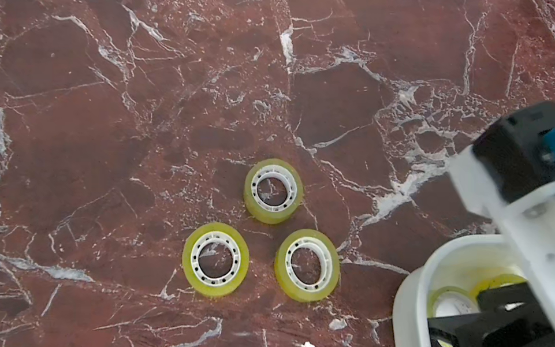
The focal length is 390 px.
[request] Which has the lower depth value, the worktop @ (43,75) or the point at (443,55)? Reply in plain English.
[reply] It's the worktop @ (43,75).
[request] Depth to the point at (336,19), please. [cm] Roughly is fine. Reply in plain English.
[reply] Approximately 39 cm.
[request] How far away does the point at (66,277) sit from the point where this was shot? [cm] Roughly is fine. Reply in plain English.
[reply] Estimated at 27 cm.
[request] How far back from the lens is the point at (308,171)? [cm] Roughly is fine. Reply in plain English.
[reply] Close to 33 cm.
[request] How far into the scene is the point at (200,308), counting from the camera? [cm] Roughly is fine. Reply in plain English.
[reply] About 28 cm.
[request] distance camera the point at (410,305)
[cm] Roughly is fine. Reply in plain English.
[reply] I'd estimate 26 cm.
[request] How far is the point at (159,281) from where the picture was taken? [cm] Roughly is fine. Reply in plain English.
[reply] 28 cm or so.
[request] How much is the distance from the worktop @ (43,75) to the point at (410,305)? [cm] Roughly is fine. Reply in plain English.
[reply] Straight line: 33 cm.
